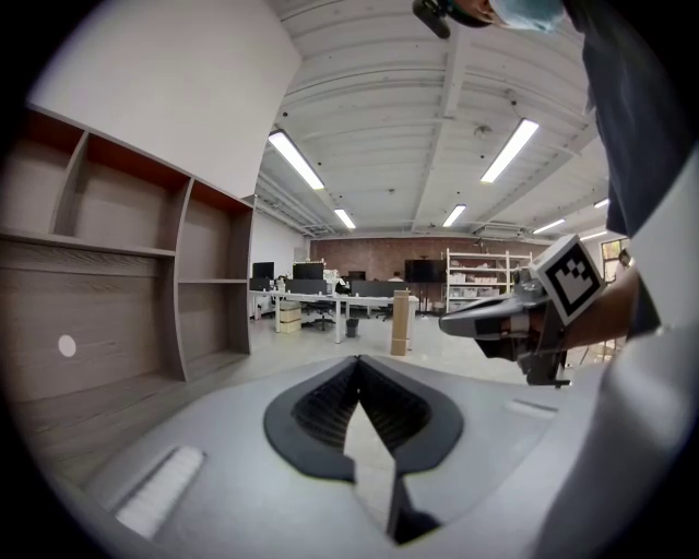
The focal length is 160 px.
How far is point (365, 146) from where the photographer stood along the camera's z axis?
6.483 feet

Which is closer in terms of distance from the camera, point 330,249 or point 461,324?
point 461,324

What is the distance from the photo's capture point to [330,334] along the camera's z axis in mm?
2953

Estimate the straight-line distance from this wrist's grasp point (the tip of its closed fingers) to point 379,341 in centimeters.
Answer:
277.9

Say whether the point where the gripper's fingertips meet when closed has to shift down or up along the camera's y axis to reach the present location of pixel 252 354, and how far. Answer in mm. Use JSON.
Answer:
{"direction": "down", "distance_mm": 234}

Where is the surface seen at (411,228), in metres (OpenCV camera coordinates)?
(1.835, -1.529, 4.838)

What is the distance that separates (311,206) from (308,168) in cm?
211.1

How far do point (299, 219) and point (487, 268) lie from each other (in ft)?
19.289

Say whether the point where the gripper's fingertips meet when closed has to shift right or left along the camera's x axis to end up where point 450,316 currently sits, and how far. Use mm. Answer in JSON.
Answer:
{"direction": "right", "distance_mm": 112}

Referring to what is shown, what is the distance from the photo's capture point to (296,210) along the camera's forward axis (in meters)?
3.817

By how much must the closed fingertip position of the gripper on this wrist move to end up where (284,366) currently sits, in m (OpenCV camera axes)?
(-0.228, 0.236, 0.364)

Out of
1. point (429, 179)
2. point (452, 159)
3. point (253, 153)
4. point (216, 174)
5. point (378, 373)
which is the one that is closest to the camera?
point (378, 373)

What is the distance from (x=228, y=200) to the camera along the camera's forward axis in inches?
17.60

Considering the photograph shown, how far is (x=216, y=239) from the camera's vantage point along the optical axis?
0.504 meters

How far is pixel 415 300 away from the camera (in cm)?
239.4

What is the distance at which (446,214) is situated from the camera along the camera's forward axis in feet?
12.812

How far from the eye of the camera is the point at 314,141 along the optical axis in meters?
1.863

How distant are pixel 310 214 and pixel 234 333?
13.775 ft

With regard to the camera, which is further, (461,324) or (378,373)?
(461,324)

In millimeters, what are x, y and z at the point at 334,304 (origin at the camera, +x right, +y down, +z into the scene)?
(-354, 536, 3283)

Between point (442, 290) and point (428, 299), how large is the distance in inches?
20.19

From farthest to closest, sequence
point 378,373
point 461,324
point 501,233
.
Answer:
point 501,233 > point 461,324 > point 378,373

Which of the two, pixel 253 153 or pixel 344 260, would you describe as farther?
pixel 344 260

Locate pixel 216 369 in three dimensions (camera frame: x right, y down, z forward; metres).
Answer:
(-0.414, 0.282, 0.378)

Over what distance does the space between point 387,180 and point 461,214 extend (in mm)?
2509

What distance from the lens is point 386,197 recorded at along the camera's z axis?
338.6 cm

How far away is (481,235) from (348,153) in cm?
481.2
